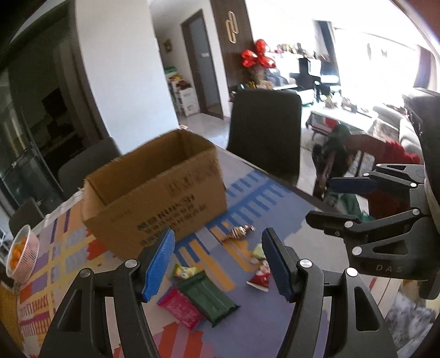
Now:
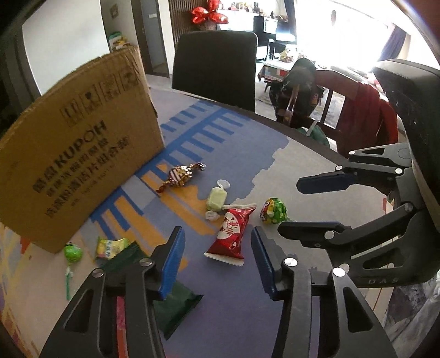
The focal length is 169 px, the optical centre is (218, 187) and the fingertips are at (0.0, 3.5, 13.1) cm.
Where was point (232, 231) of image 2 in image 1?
[265, 271]
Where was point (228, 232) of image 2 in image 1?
[263, 272]
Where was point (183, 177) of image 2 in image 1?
[240, 235]
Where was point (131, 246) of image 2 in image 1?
[201, 273]
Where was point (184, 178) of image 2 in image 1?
[241, 236]
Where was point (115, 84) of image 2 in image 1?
[202, 173]
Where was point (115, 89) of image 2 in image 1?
[202, 176]
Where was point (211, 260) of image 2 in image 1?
[250, 286]
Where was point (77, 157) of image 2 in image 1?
[172, 214]
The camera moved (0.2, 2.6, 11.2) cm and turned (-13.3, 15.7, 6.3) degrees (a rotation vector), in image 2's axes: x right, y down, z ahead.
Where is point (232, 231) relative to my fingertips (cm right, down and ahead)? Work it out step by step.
In image 1: (265, 271)
Lens distortion: too large to triangulate
Estimated depth ≈ 14.4 cm
Right of the camera ≈ 1.2 cm
Down from the camera ≈ 3.9 cm
From the fingertips = (right, down, depth) − fingertips = (1.2, 3.9, 14.4) − (0.0, 3.5, 13.1) = (1.2, 0.4, 1.3) cm
Between the fingers? maybe
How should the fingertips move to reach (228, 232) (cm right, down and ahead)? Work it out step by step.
In image 1: (263, 272)
Lens distortion: too large to triangulate
Estimated depth ≈ 14.4 cm
Right of the camera ≈ 0.9 cm
Down from the camera ≈ 4.0 cm
From the fingertips = (right, down, depth) − fingertips = (0.9, 4.0, 14.4) − (0.0, 3.5, 13.1) = (0.9, 0.5, 1.3) cm
Between the fingers? maybe
